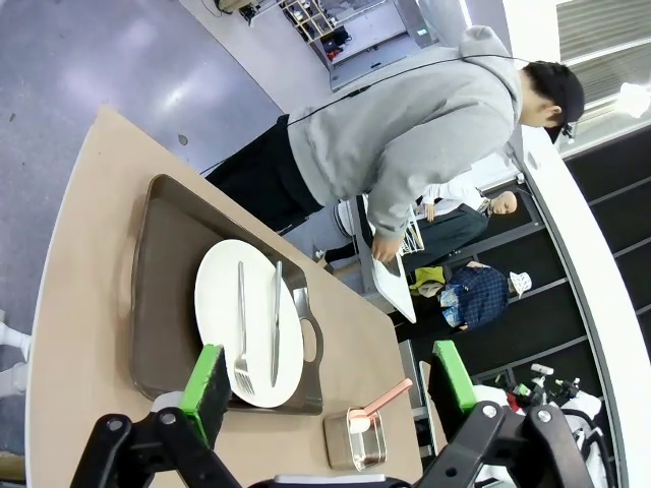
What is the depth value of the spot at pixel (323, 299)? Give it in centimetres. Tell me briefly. The spot at pixel (323, 299) is at a depth of 83.5 centimetres.
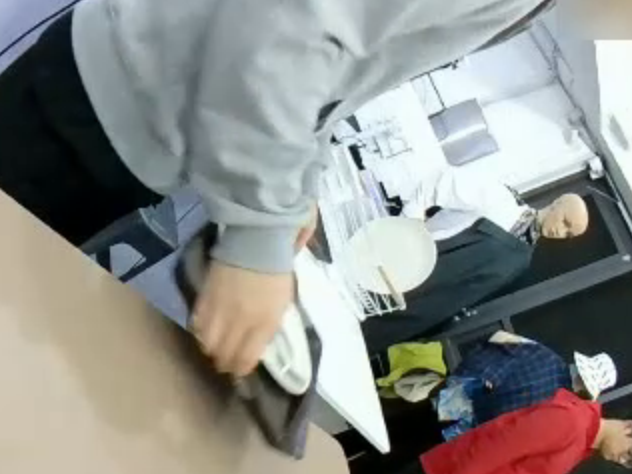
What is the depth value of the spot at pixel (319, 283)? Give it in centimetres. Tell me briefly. The spot at pixel (319, 283) is at a depth of 170.7 centimetres.
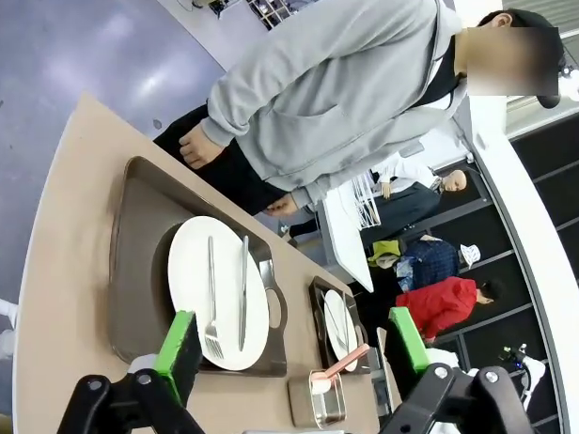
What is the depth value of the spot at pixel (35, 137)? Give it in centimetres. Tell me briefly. The spot at pixel (35, 137) is at a depth of 101.1 centimetres.
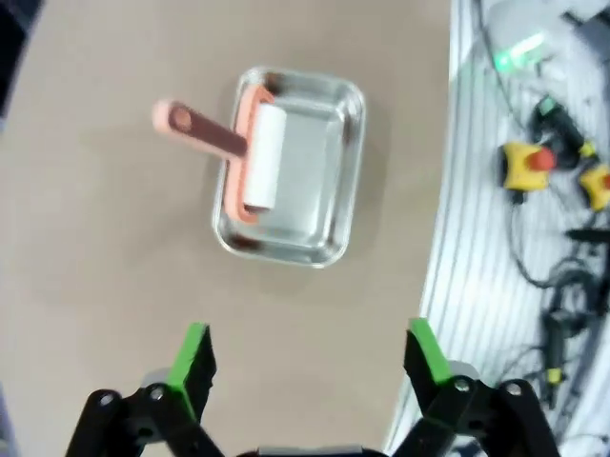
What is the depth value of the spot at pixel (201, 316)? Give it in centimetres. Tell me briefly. The spot at pixel (201, 316) is at a depth of 37.2 centimetres.
